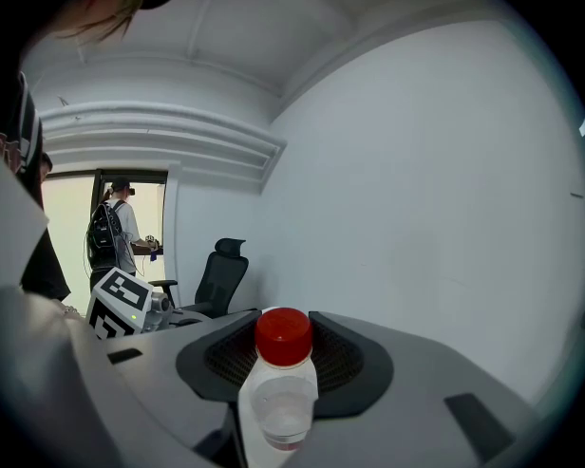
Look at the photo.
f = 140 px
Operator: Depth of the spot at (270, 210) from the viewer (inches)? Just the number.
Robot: 56.2
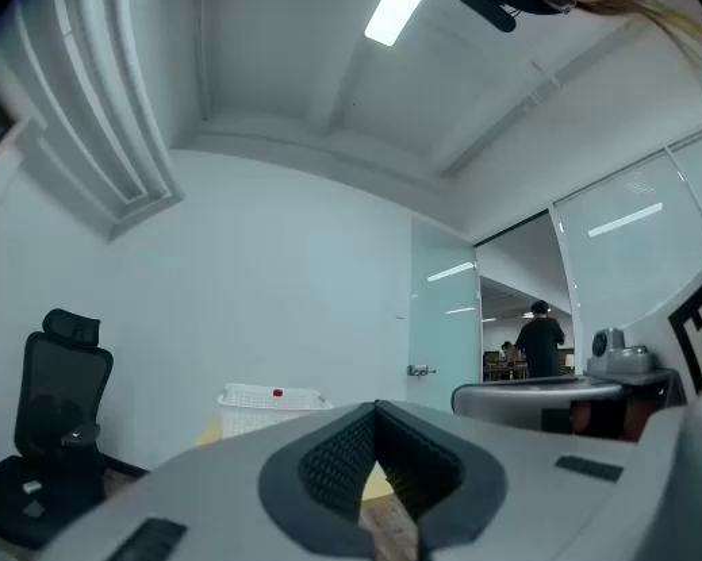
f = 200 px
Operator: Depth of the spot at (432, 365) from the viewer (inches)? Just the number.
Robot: 60.7
